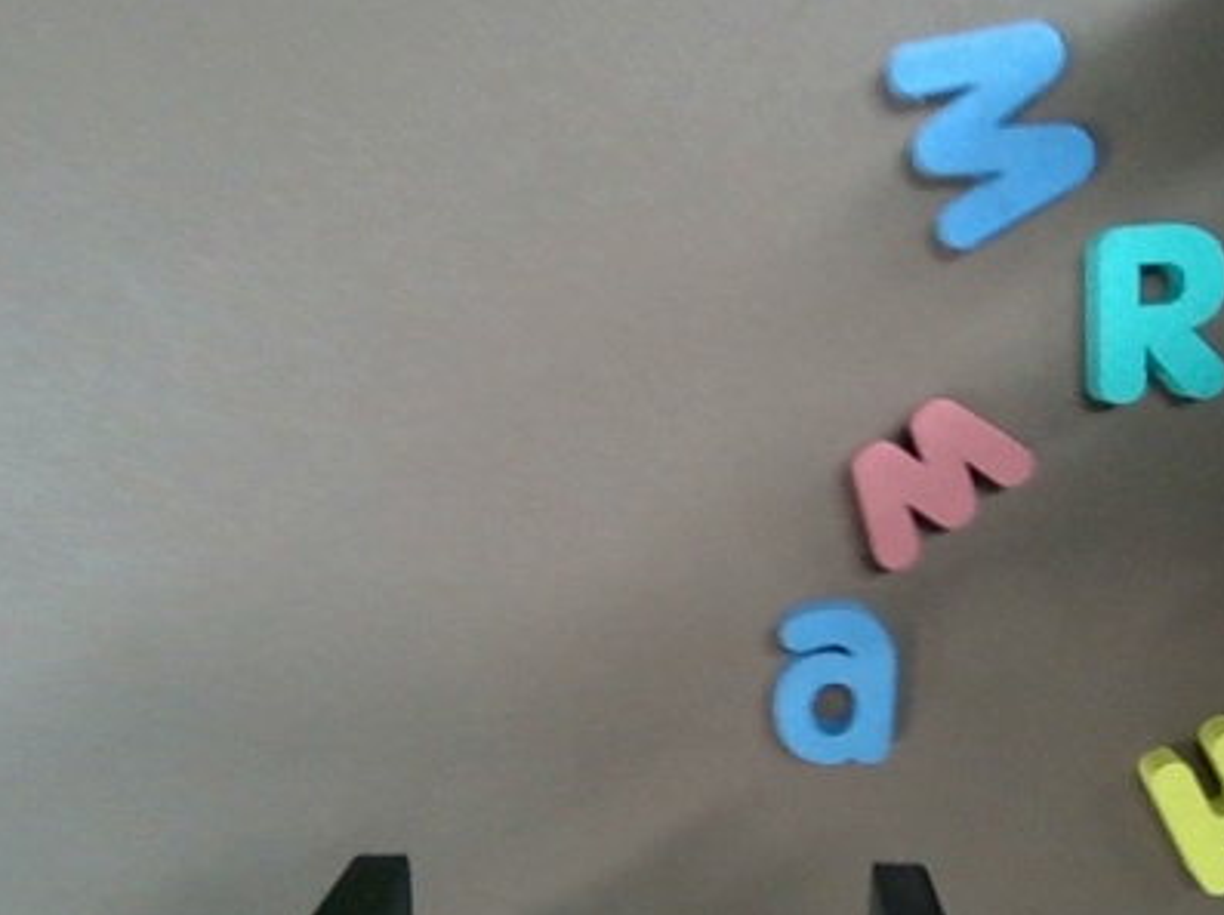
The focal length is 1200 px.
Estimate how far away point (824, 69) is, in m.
0.224
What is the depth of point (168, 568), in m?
0.240
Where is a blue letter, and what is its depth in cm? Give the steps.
Pixel: (843, 648)
Edge pixels: (835, 602), (835, 762)
Apparent span = 762 − 602 = 160 px
True span ≈ 3.4 cm
Depth = focal length × true span ÷ apparent span = 1200 × 3.4 ÷ 160 = 25.5 cm
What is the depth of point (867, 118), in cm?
22.7
